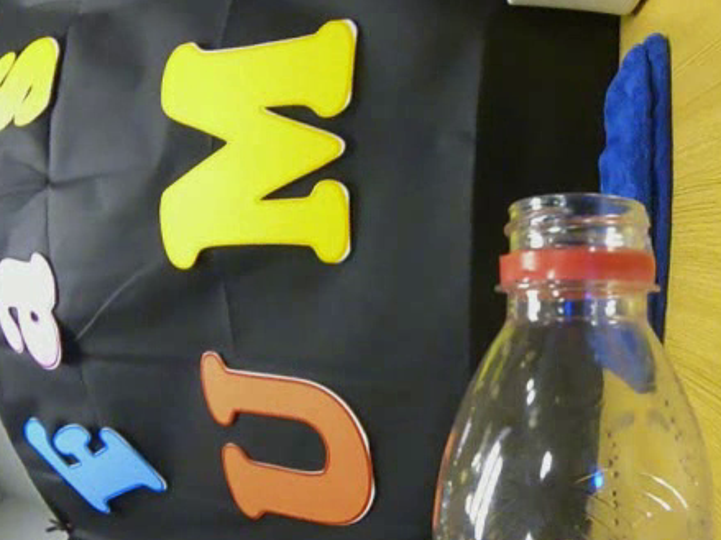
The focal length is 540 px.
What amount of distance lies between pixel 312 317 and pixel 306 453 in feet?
0.75

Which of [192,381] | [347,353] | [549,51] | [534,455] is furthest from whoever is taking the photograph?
[192,381]

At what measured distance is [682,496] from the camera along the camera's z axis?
0.212ft

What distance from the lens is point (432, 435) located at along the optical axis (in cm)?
63.7

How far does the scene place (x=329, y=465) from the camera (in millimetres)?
704

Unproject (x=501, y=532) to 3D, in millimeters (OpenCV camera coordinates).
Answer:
(20, 47, 71)

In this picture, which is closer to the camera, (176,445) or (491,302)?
(491,302)

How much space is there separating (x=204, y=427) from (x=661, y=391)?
823 millimetres

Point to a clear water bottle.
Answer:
[575,489]

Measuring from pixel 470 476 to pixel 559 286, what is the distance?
0.128ft

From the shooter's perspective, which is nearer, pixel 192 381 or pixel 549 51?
pixel 549 51

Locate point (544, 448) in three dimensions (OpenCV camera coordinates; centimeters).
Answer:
(2.7, 3.1, 7.2)

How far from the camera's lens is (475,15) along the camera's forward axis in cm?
56.6

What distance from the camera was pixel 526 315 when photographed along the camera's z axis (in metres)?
0.08

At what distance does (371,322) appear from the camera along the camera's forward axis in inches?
25.51

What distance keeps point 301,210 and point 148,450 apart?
22.79 inches

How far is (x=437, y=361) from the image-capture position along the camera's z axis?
0.62 meters

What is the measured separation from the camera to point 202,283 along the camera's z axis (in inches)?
28.85
